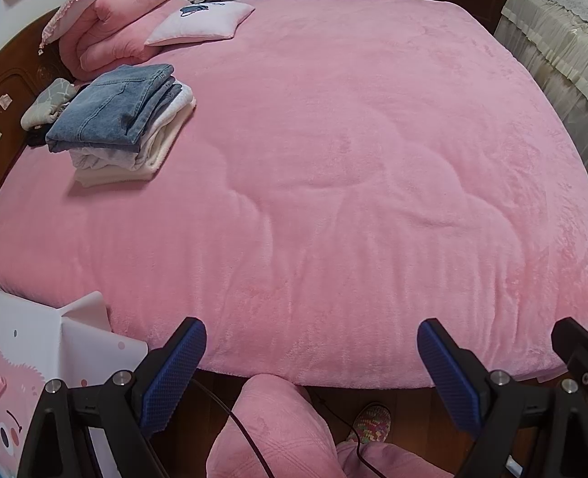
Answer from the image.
Q1. how far between the spot at pixel (383,185) and the spot at pixel (293,42)
Measure in mm. A rough figure will do. Answer in JSON.
A1. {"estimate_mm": 758}

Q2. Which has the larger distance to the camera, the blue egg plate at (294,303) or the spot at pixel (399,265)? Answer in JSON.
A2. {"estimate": null}

Q3. Work out which of the spot at pixel (91,163) and the spot at pixel (547,231) is closer to the camera. Answer in JSON.
A3. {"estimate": "spot at pixel (547,231)"}

